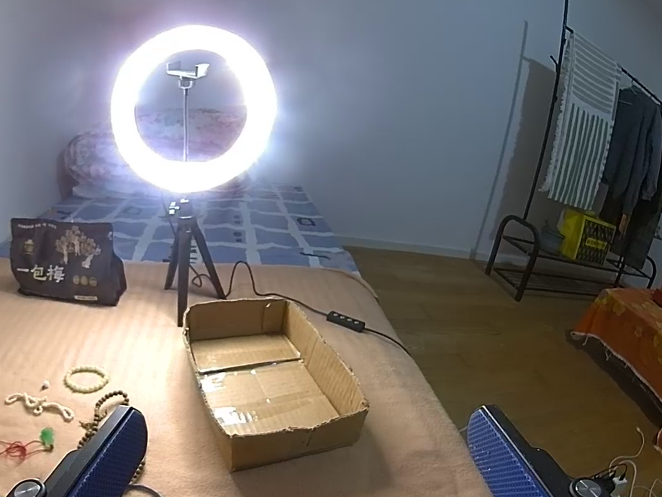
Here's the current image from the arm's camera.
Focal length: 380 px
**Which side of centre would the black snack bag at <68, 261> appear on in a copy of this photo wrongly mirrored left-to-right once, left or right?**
Right

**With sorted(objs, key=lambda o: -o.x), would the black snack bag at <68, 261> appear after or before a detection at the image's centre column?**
After

